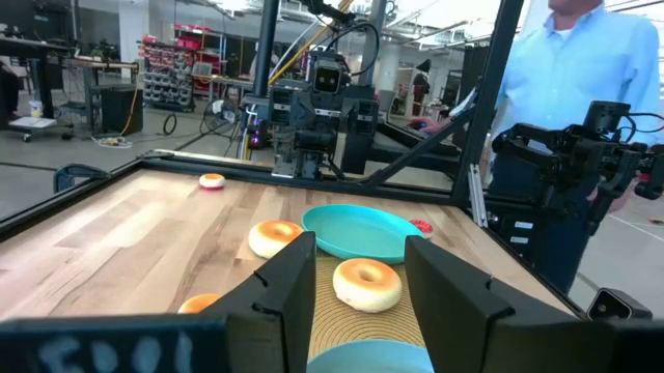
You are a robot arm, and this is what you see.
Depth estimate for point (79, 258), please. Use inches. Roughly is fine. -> 13 in
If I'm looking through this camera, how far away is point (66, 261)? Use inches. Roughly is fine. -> 13 in
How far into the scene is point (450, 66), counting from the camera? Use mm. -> 3615 mm
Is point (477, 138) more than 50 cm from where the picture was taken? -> Yes
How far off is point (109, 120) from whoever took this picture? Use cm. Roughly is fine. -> 329 cm
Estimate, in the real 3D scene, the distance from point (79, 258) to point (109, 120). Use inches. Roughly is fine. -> 143 in
